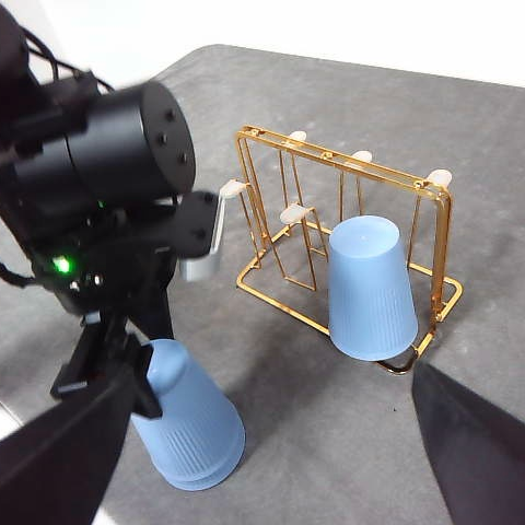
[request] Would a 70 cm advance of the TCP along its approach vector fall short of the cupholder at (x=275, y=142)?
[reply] nope
